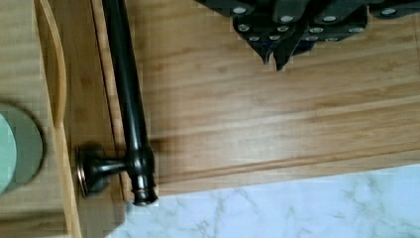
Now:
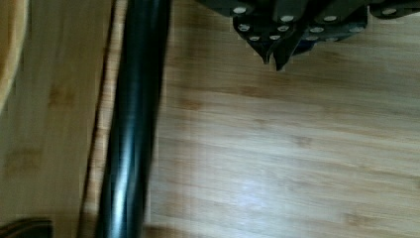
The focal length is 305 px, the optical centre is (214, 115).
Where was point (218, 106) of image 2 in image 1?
[171, 65]
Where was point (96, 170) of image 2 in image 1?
[116, 119]
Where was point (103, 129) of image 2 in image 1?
[111, 95]
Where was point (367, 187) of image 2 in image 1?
[260, 84]
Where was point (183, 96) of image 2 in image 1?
[150, 65]
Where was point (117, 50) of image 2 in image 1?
[106, 48]
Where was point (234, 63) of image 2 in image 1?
[172, 38]
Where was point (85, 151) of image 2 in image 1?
[106, 110]
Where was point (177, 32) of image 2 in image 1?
[135, 29]
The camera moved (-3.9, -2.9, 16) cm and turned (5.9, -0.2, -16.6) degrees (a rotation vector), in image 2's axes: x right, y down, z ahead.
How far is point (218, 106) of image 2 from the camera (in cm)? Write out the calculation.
In image 1: (171, 65)
Lens distortion: small
Corrected for the turn = (171, 65) rotated by (-5.9, 0.2, 16.6) degrees = (184, 87)
Parallax in x = 184 − 218 = -34 px
Pixels from centre = 184 − 214 = -30 px
Depth = (focal length × move right − pixels from centre × move ahead) / parallax = (305 × (-3.9) − (-30) × 16) / (-34) = (-1189.5 − (-480)) / (-34) = -709.5 / (-34) = 20.9 cm
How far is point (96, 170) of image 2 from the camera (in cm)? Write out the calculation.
In image 1: (116, 119)
Lens distortion: small
Corrected for the turn = (116, 119) rotated by (-5.9, 0.2, 16.6) degrees = (115, 122)
Parallax in y = 122 − 170 = -48 px
Pixels from centre = 122 − 115 = 7 px
Depth = (focal length × move down − pixels from centre × move ahead) / parallax = (305 × (-2.9) − 7 × 16) / (-48) = (-884.5 − 112) / (-48) = -996.5 / (-48) = 20.8 cm
